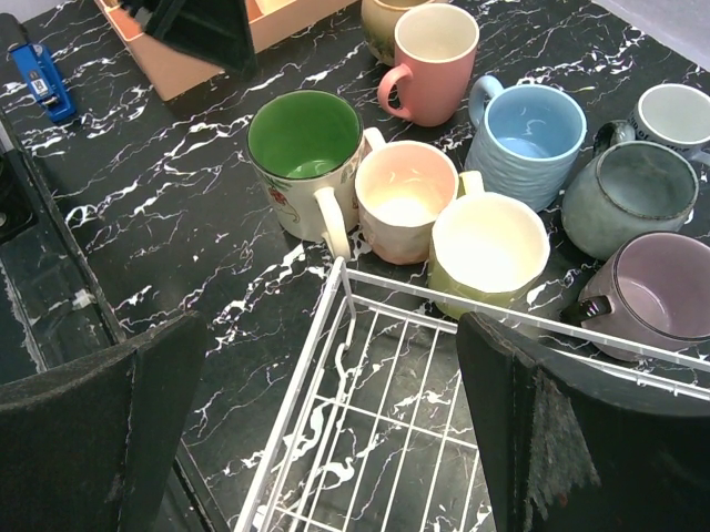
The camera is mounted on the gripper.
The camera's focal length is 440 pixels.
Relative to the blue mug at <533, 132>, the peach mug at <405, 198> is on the left in the image.
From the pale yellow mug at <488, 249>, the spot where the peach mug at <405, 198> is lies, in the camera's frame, 0.048 metres left, 0.054 metres up and 0.108 metres forward.
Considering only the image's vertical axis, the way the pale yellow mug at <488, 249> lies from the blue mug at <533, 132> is down.
